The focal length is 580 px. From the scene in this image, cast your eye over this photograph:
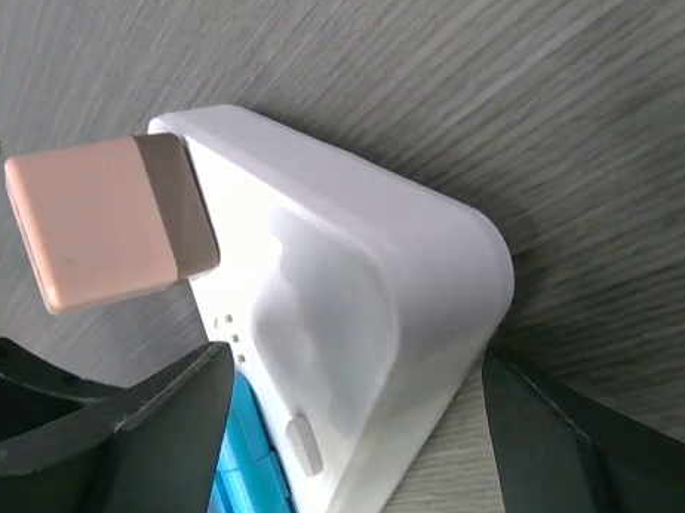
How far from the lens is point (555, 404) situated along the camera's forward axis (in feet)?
0.324

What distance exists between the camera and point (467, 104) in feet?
0.471

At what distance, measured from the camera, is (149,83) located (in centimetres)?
25.3

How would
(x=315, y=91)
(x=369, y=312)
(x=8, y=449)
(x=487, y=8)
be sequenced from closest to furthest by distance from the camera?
(x=8, y=449), (x=369, y=312), (x=487, y=8), (x=315, y=91)

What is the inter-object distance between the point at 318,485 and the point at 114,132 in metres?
0.208

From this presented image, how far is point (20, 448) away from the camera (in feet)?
0.259

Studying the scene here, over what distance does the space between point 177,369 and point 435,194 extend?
2.66 inches

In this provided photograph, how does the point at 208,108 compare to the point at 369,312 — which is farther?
the point at 208,108

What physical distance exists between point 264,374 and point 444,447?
0.058m

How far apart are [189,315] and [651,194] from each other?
0.205m

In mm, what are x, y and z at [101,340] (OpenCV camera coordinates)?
(-146, 51, 356)

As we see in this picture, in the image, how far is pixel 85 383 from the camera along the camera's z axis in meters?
0.255

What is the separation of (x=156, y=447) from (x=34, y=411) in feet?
0.589

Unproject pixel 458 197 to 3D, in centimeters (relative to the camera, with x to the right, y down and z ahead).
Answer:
(3.0, -1.5, 15.0)

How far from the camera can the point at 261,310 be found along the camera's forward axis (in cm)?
15.1

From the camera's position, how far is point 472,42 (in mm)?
140

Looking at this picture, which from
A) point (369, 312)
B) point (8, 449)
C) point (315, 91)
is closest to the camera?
point (8, 449)

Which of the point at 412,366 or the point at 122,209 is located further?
the point at 122,209

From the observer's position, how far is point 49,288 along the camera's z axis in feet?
0.476

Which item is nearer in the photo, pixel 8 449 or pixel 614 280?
pixel 8 449

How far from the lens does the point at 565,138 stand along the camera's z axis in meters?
0.127

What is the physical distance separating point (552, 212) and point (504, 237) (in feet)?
0.046

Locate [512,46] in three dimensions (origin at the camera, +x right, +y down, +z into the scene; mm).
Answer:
(39, -48, 133)
